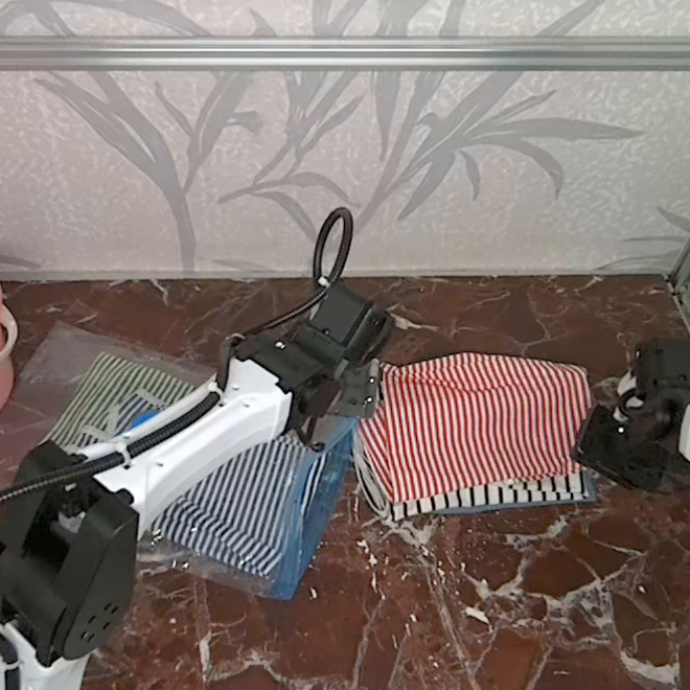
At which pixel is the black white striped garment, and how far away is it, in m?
(570, 489), 0.970 m
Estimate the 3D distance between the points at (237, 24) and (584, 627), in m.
0.829
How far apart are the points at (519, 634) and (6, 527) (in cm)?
60.8
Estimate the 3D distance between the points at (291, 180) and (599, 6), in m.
0.456
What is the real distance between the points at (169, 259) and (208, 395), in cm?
70.1
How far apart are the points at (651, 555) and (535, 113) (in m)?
0.596
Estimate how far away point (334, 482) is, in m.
0.999
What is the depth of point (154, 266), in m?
1.263
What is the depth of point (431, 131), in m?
1.078
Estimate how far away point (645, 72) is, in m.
1.012
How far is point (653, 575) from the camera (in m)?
0.918
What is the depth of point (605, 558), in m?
0.935
